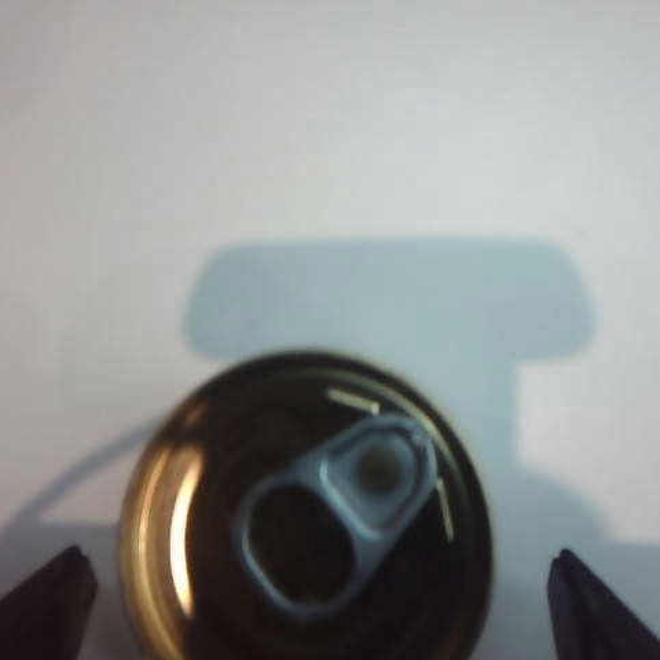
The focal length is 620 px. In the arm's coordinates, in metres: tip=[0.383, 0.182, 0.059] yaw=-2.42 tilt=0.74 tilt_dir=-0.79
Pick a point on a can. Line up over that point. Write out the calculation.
Can: at (297, 440)
Where the gripper would land: (322, 571)
Offset right in the image ≈ -0.004 m
Offset up in the image ≈ 0.020 m
Image right, in the arm's axes = (cos(yaw), sin(yaw)) = (cos(-2.42), sin(-2.42)) = (-0.751, -0.661)
Image up, in the arm's axes = (-sin(yaw), cos(yaw)) = (0.661, -0.751)
Move = offset right · image right + offset up · image up = -0.004 · (-0.751, -0.661) + 0.020 · (0.661, -0.751) = (0.016, -0.012) m
New position = tip + move = (0.383, 0.182) + (0.016, -0.012) = (0.399, 0.170) m
Distance to move = √(0.016² + (-0.012)²) = 0.02000 m
Lined up already (within 0.02 m)? 0.02000 ≥ 0.02, so no
